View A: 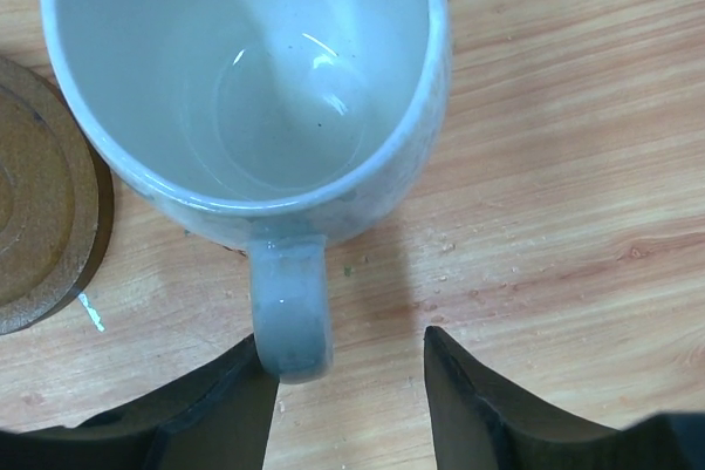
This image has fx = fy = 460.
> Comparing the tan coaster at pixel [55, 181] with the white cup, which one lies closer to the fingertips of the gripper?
The white cup.
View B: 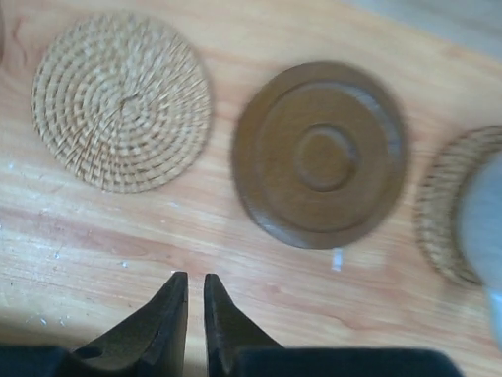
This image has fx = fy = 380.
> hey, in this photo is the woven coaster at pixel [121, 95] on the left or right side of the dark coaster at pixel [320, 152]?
Left.
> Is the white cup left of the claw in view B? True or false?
False.
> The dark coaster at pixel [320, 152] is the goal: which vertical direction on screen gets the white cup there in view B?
Up.
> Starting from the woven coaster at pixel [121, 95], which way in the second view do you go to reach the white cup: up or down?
Down.
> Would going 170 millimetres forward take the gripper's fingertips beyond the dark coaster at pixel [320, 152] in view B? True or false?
True.
